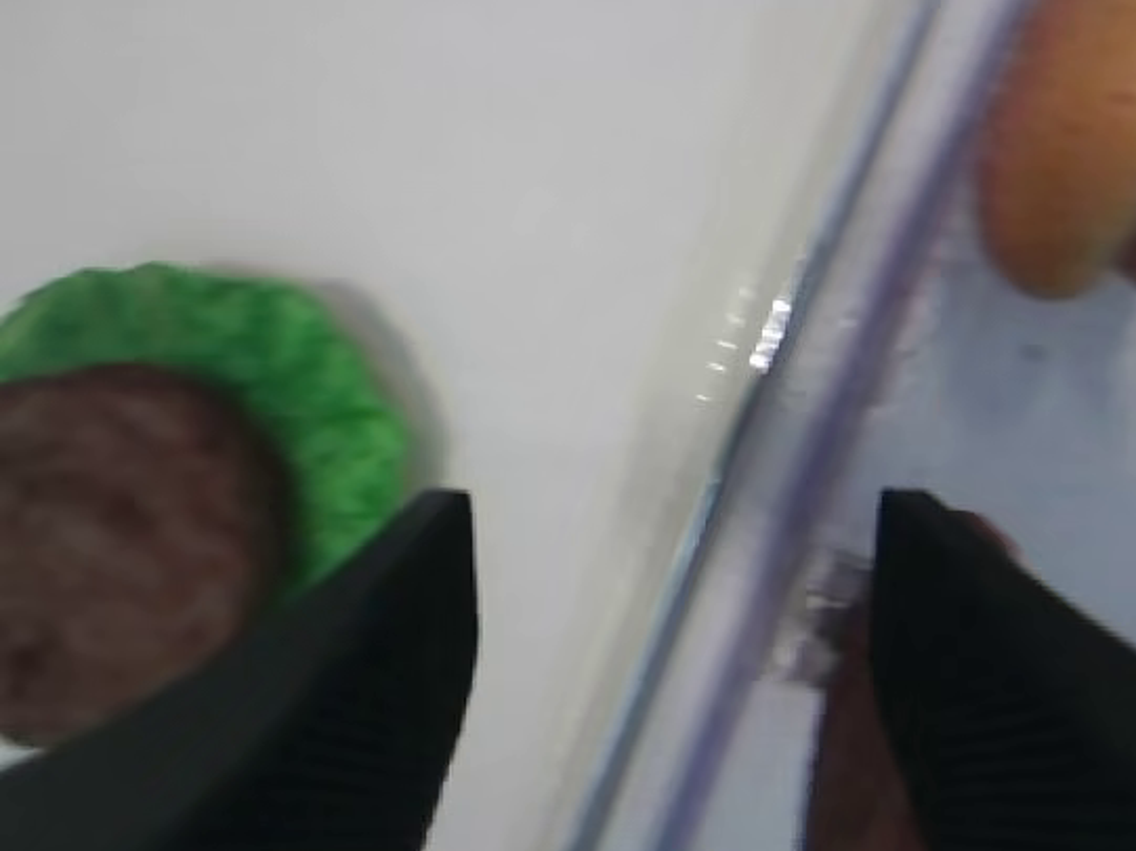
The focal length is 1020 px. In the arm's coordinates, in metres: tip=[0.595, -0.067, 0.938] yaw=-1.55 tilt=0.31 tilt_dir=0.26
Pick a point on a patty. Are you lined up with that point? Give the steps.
Patty: pixel (118, 526)
Going straight down, the gripper lands at: (715, 395)
Offset right in the image: about -0.134 m
Offset up in the image: about -0.024 m
Image right, in the arm's axes = (cos(yaw), sin(yaw)) = (cos(-1.55), sin(-1.55)) = (0.021, -1.000)
Image up, in the arm's axes = (-sin(yaw), cos(yaw)) = (1.000, 0.021)
Move = offset right * image right + offset up * image up = -0.134 * (0.021, -1.000) + (-0.024) * (1.000, 0.021) = (-0.027, 0.133) m
Goal = tip + move = (0.595, -0.067) + (-0.027, 0.133) = (0.568, 0.066) m
Distance to move = sqrt((-0.027)^2 + 0.133^2) = 0.136 m
Lined up (within 0.02 m)? 0.136 >= 0.02, so no
